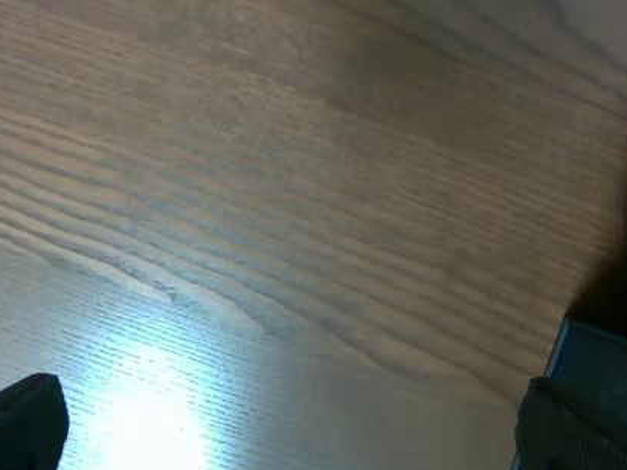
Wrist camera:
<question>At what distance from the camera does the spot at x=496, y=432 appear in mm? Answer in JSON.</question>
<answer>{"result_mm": 315}</answer>
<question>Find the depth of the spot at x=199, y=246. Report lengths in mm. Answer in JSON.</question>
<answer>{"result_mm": 295}</answer>
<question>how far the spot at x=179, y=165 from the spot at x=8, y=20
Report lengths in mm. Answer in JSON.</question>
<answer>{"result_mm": 132}</answer>
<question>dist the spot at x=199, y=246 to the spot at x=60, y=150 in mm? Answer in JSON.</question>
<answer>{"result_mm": 100}</answer>
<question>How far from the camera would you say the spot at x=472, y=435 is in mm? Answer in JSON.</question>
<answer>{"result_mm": 314}</answer>
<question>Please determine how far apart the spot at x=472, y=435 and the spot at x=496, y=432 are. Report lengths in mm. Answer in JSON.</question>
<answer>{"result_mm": 15}</answer>
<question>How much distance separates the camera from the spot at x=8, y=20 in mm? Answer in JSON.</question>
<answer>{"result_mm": 279}</answer>
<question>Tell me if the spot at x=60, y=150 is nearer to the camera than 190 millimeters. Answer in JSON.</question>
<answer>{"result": false}</answer>
